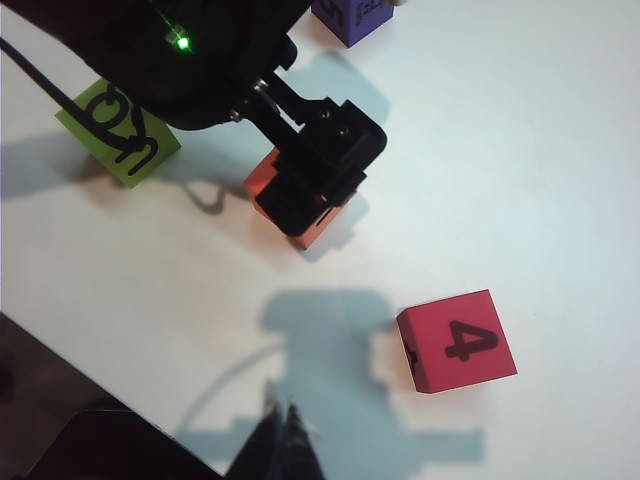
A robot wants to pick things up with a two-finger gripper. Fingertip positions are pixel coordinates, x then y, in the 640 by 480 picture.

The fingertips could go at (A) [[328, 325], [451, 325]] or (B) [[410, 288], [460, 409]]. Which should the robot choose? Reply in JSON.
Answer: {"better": "B", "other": "finger_hits_object"}

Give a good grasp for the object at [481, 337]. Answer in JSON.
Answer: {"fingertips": [[406, 292], [493, 397]]}

